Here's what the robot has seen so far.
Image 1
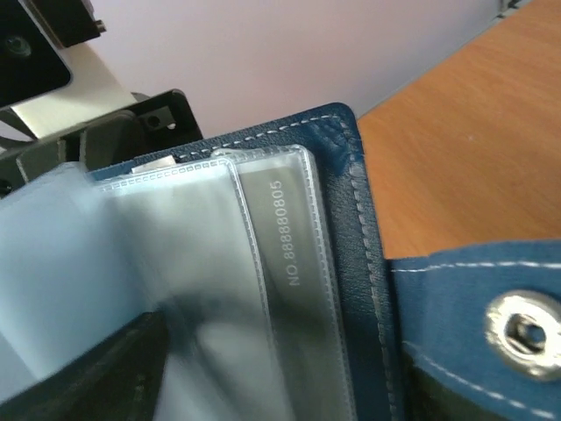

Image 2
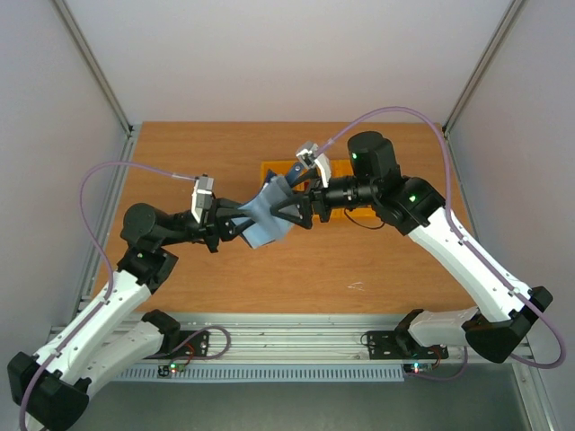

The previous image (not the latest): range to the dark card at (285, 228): 3.3 inches
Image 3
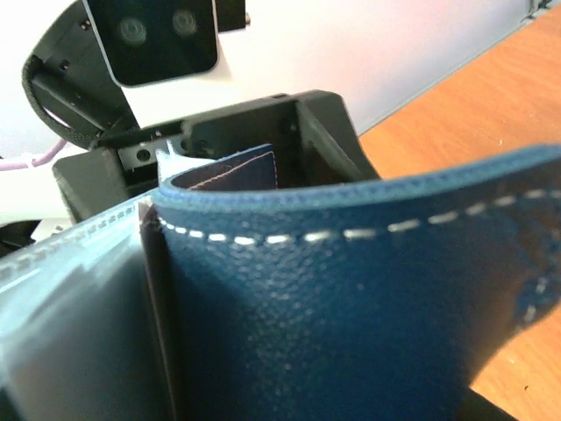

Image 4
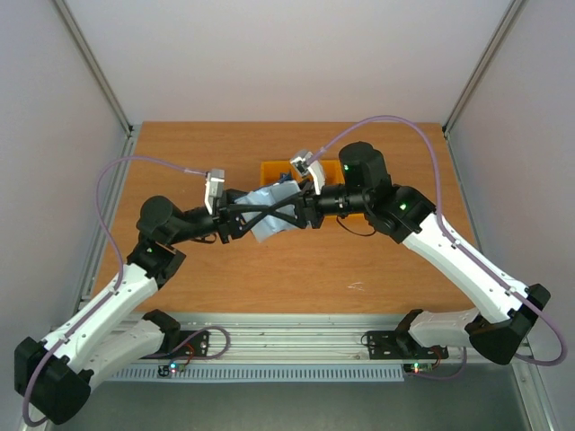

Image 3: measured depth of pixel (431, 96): 25.5 inches
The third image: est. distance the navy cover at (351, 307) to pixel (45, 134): 27.3 inches
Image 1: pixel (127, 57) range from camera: 22.6 inches
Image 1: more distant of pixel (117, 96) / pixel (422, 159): pixel (422, 159)
